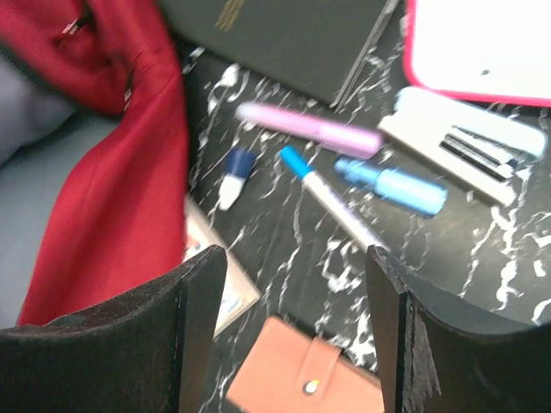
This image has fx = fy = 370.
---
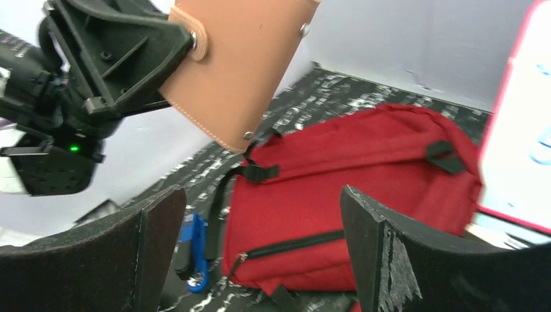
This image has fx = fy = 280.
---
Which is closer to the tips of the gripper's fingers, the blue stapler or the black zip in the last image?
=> The black zip
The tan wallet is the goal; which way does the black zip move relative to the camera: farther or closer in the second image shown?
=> Closer
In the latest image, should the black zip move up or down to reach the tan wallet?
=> Up
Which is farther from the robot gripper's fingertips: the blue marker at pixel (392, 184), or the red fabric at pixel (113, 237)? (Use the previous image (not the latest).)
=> The red fabric
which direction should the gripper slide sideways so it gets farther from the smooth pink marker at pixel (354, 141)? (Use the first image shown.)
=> Left
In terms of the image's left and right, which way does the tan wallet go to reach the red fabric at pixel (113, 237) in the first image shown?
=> Left
